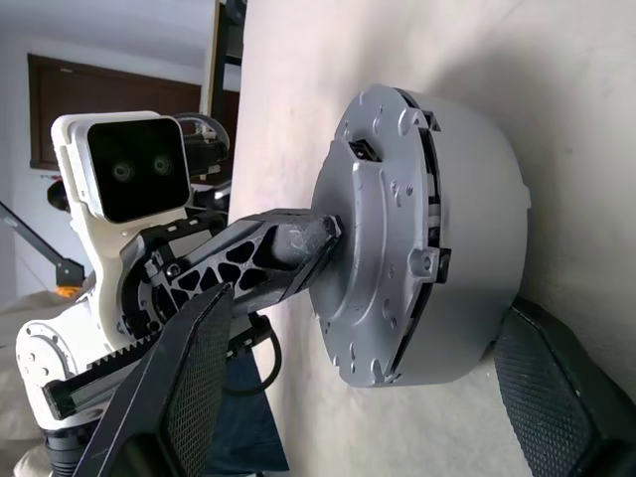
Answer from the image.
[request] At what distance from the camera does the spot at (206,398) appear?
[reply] ~77 millimetres
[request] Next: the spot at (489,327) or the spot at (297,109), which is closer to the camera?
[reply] The spot at (489,327)
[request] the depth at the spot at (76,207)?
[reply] ~147 millimetres
